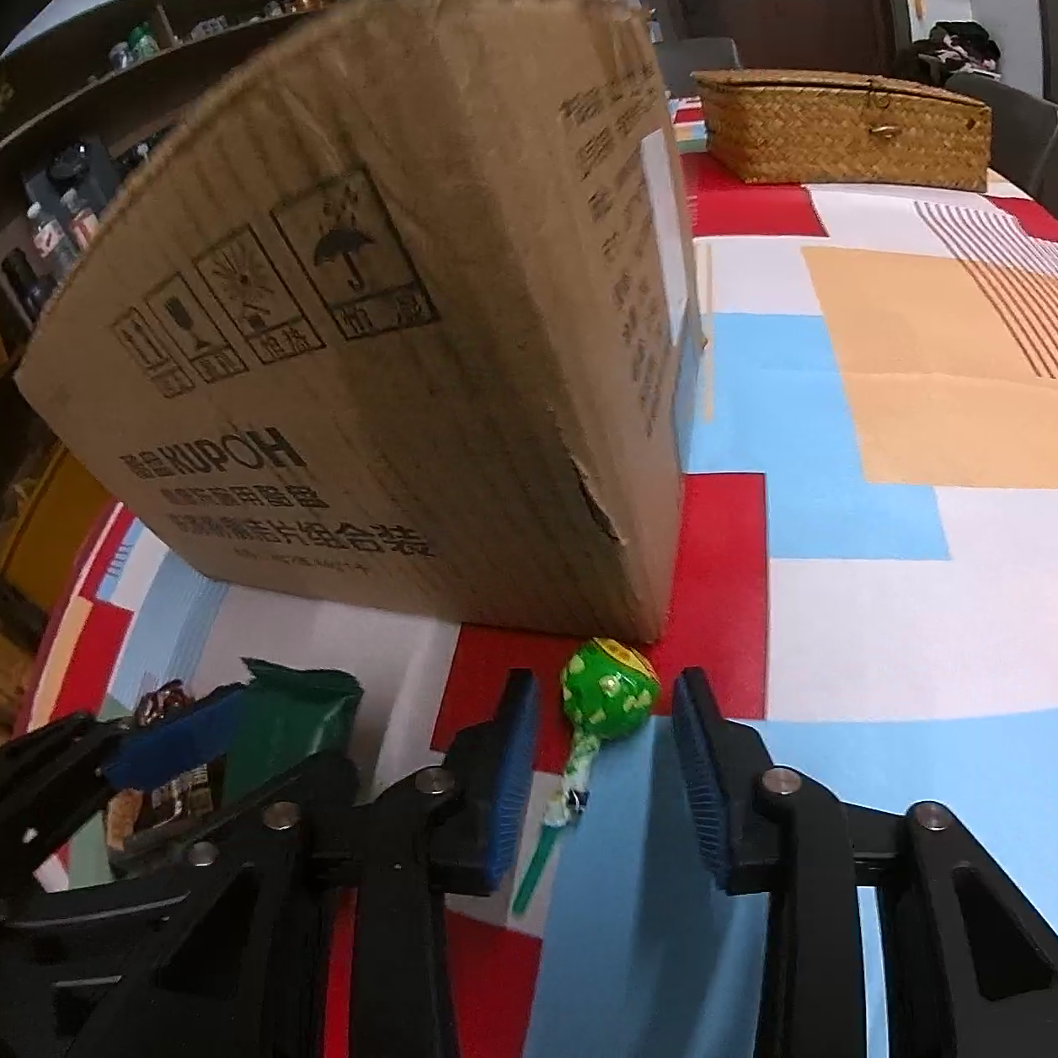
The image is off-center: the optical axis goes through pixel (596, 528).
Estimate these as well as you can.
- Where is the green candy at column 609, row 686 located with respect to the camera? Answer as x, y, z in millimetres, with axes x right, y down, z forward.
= (1, 34, 118)
